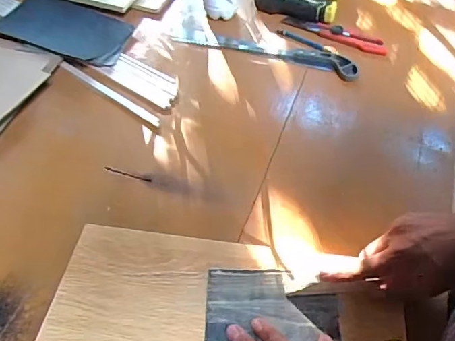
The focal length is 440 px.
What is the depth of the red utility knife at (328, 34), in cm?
79.1
